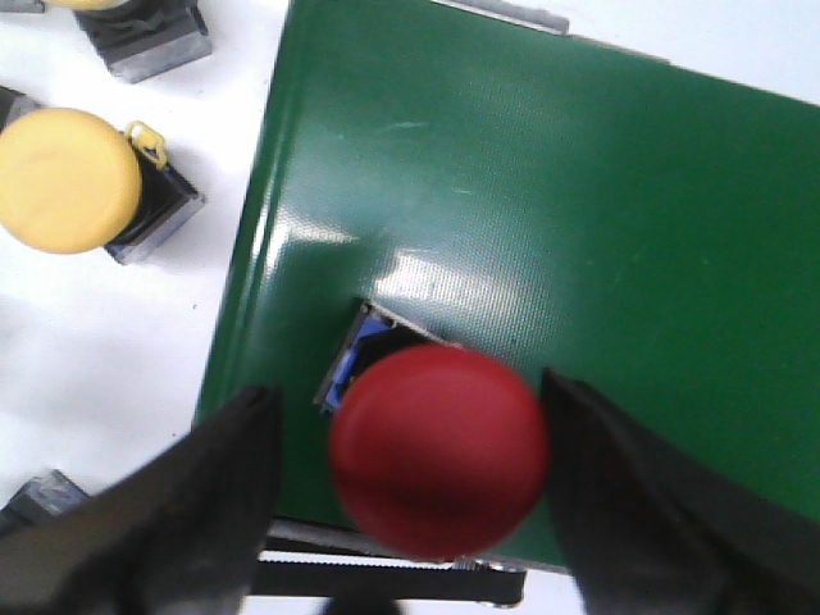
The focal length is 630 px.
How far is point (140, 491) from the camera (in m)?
0.079
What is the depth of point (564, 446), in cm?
11.5
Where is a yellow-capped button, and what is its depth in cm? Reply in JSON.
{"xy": [69, 169], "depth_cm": 16.5}
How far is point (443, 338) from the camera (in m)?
0.181
